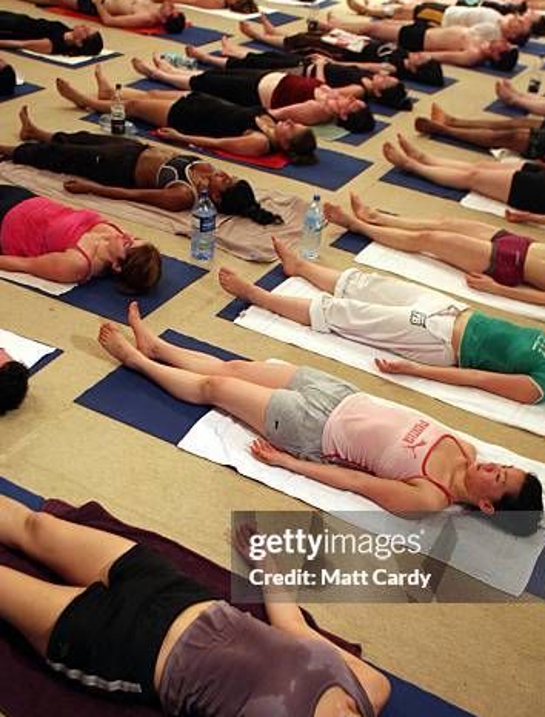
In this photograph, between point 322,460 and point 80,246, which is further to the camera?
point 80,246

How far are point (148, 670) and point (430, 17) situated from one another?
283 inches

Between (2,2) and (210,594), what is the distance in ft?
22.1

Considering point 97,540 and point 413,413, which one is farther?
point 413,413

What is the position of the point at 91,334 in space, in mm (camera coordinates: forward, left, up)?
(3222, 738, 96)

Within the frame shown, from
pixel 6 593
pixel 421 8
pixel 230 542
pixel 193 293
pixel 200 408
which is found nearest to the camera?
pixel 6 593

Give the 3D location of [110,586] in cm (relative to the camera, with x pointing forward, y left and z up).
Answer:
(195, 41, -57)

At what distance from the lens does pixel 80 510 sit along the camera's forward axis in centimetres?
238

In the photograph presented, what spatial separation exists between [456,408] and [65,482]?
153 centimetres

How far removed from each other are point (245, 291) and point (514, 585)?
1696 mm

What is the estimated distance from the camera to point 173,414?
2878mm

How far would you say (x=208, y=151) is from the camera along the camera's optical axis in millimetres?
4939

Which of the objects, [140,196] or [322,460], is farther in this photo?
[140,196]

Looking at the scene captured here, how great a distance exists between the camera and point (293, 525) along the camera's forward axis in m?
2.50

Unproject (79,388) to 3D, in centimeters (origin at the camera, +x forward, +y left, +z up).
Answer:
(294, 72, -11)

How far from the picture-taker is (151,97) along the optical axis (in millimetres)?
5090

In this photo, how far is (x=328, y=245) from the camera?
13.6 feet

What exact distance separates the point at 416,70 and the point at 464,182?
2215 mm

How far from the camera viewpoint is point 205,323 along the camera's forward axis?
11.2 ft

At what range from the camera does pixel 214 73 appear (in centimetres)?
545

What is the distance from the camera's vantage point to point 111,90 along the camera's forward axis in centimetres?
516

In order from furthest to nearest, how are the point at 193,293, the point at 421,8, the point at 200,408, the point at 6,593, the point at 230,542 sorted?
the point at 421,8 > the point at 193,293 > the point at 200,408 > the point at 230,542 > the point at 6,593

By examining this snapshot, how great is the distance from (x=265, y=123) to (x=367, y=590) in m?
3.36
